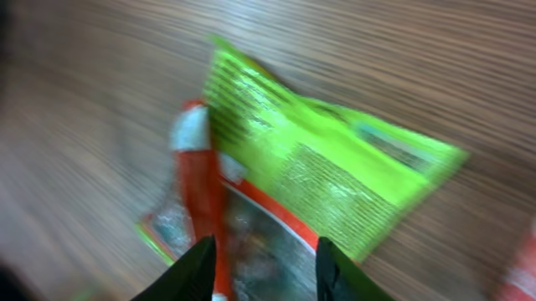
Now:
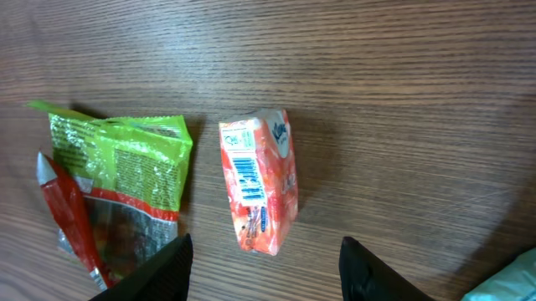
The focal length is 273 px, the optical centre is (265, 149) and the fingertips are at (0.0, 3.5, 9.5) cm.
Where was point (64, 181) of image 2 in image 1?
[211, 156]
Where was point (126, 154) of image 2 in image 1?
[312, 155]
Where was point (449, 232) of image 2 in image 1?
out of view
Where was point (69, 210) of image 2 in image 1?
[205, 196]
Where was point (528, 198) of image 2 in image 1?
out of view
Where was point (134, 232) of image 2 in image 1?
[269, 253]
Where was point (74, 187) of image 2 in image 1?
[215, 167]
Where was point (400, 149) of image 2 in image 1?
out of view
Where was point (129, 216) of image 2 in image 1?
[272, 232]
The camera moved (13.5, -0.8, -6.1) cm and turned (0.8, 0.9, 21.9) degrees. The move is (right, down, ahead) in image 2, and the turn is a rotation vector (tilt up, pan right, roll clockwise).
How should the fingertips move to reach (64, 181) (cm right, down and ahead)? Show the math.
In image 1: (211, 156)
Lens distortion: small
Without the rotation = (211, 156) rotated by (-0.8, -0.9, -21.9) degrees = (214, 180)
Parallax in x = 214 - 64 = 150 px
Pixels from centre = 214 - 265 = -51 px
Depth = (focal length * move right - pixels from centre * move ahead) / parallax = (273 * 13.5 - (-51) * (-6.1)) / 150 = (3685.5 - 311.1) / 150 = 3374.4 / 150 = 22.5 cm
Right of the camera: about -16.8 cm
Down from the camera: about 2.7 cm
Offset = (right, down, depth) - fingertips = (-16.8, 2.7, 22.5) - (0.0, 3.5, 9.5) = (-16.8, -0.8, 13.0) cm
Would closing now pinch that exact spot? no
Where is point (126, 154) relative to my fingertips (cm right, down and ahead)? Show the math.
In image 1: (312, 155)
Lens distortion: small
Without the rotation = (312, 155) rotated by (-0.8, -0.9, -21.9) degrees = (307, 142)
Parallax in x = 307 - 126 = 181 px
Pixels from centre = 307 - 265 = 42 px
Depth = (focal length * move right - pixels from centre * move ahead) / parallax = (273 * 13.5 - 42 * (-6.1)) / 181 = (3685.5 - (-256.2)) / 181 = 3941.7 / 181 = 21.8 cm
Right of the camera = (x - centre x) * depth / focal length = (126 - 265) * 21.8 / 273 = -11.1 cm
Down from the camera = (y - centre y) * depth / focal length = (154 - 149) * 21.8 / 273 = 0.4 cm
Offset = (right, down, depth) - fingertips = (-11.1, 0.4, 21.8) - (0.0, 3.5, 9.5) = (-11.1, -3.1, 12.3) cm
Would closing now pinch that exact spot? no
